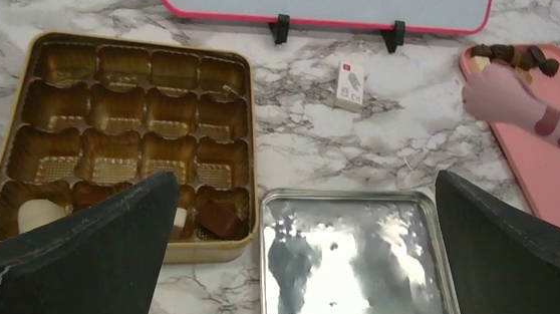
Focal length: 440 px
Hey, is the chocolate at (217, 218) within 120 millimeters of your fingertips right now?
nope
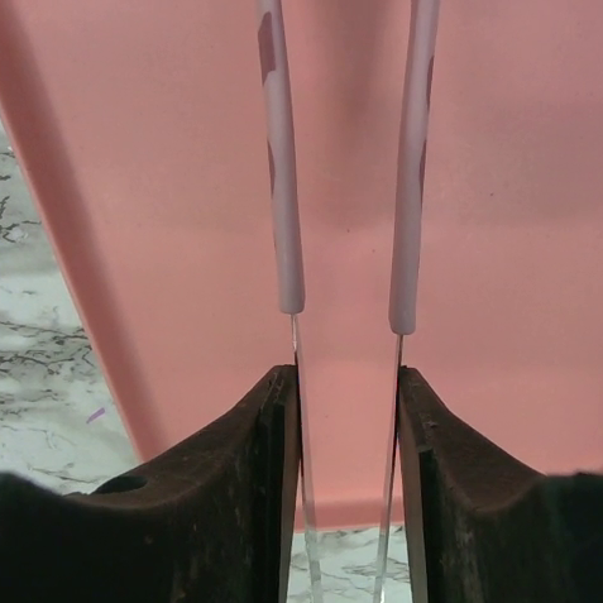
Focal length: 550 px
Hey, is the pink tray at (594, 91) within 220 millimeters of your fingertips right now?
yep
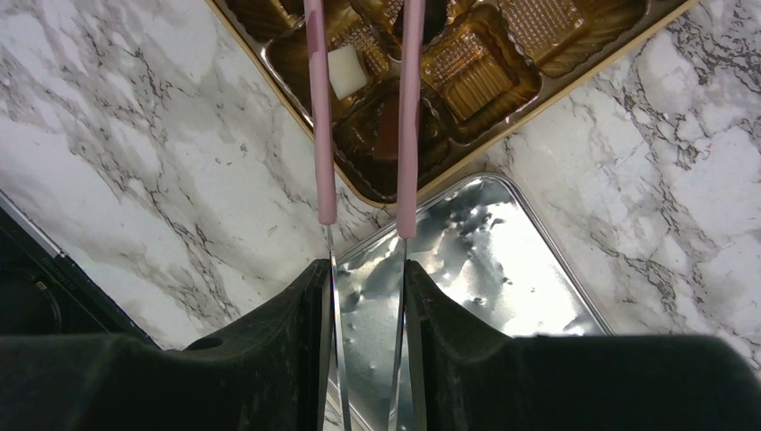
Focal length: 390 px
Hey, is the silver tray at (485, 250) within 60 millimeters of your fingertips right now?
nope
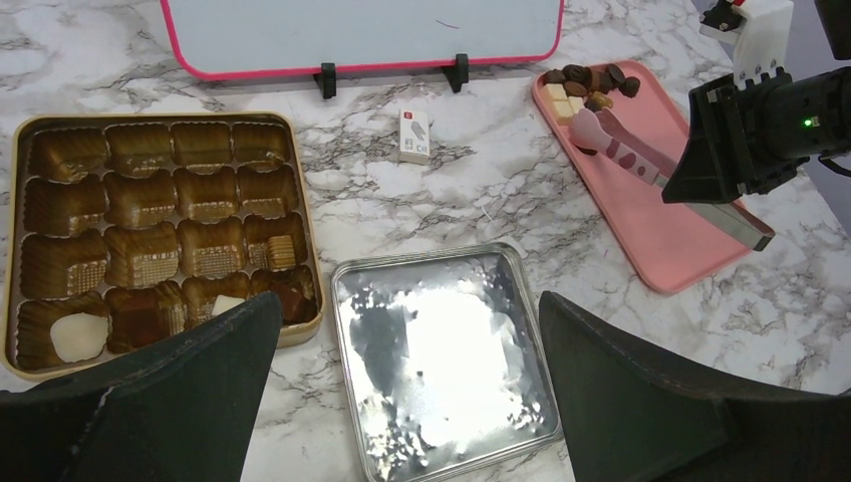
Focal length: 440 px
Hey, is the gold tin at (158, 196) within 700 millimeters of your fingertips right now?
yep
